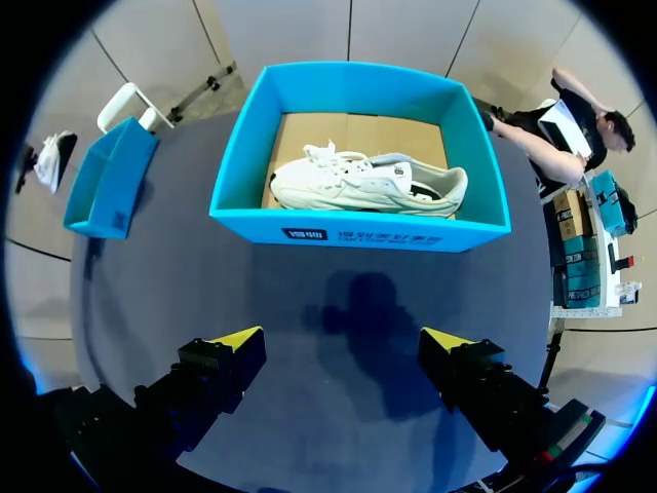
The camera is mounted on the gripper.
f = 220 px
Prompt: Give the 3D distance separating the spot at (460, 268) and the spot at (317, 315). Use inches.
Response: approximately 10.3 inches

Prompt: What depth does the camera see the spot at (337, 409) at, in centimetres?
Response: approximately 29.9 centimetres

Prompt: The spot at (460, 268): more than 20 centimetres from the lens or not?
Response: yep

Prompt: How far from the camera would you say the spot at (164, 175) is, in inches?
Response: approximately 14.8 inches

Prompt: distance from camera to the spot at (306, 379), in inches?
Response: approximately 12.2 inches

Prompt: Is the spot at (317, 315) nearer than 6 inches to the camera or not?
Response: nope

